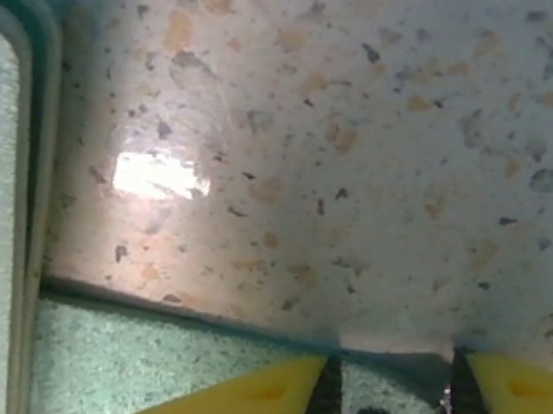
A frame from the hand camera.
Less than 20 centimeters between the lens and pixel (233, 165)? Yes.
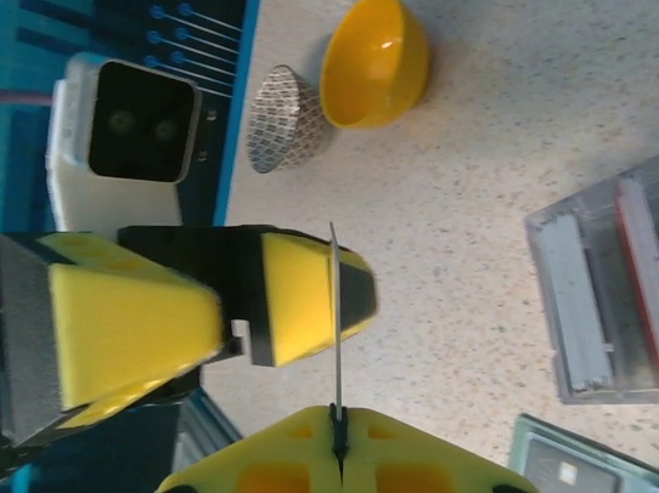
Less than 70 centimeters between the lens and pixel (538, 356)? Yes.
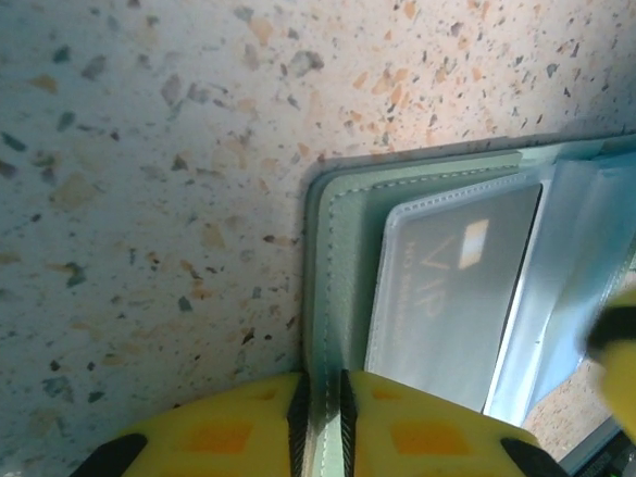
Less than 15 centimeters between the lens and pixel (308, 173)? Yes.
